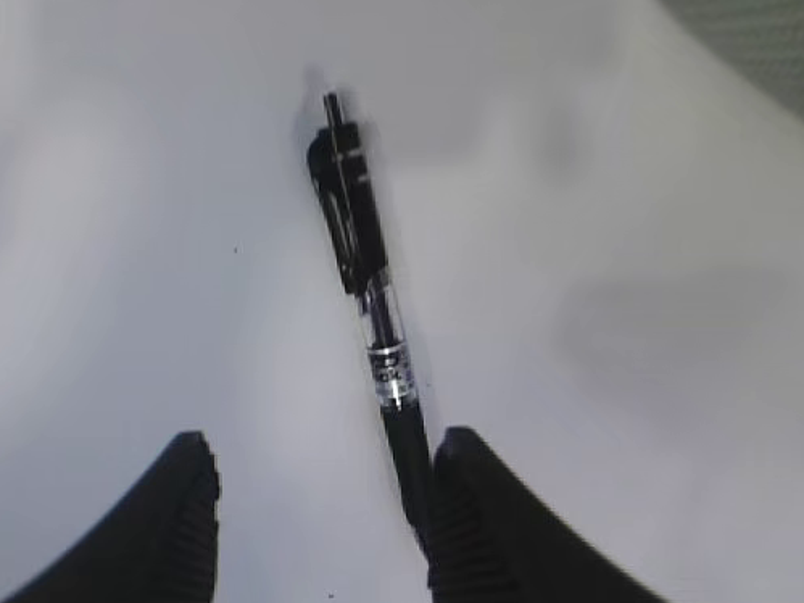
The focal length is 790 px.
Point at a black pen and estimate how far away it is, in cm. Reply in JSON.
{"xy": [335, 157], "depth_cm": 21.9}
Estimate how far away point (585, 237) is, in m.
0.235
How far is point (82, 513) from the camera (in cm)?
24.2
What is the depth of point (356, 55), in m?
0.224
